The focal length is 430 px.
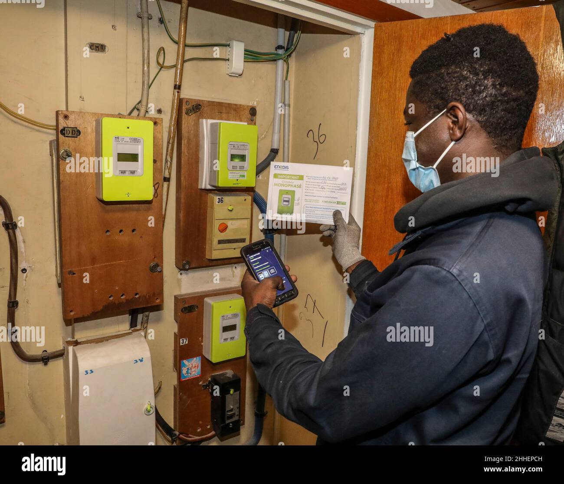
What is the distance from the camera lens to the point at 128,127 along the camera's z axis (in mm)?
1415

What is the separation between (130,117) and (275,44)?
79cm

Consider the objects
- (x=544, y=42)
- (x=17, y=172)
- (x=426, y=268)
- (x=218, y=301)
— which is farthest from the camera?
(x=218, y=301)

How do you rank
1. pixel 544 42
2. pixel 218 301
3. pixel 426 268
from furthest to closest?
pixel 218 301
pixel 544 42
pixel 426 268

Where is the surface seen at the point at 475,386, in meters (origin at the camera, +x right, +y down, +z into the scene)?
(0.36, 0.27, 0.81)

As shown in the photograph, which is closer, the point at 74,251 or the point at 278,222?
the point at 74,251

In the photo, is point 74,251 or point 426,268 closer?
point 426,268

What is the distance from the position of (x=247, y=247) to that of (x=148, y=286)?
442mm

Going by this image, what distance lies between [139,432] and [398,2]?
176 centimetres

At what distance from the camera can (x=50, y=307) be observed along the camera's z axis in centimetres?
152

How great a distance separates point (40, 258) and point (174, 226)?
49cm

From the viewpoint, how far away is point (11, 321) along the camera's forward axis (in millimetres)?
1431

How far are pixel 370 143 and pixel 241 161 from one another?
0.49 meters

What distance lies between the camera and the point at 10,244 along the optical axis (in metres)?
1.40

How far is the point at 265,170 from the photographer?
1.93 m

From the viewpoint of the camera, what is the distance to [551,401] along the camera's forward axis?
95 cm

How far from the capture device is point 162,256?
1.63 m

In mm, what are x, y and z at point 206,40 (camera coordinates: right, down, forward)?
(-295, -789, 1684)

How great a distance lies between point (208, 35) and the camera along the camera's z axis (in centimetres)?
168

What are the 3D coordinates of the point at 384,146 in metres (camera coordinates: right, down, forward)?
(0.37, -0.34, 1.54)

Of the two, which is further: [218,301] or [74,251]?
[218,301]

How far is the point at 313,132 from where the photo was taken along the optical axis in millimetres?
1859

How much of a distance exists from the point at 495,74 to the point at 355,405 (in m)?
0.72
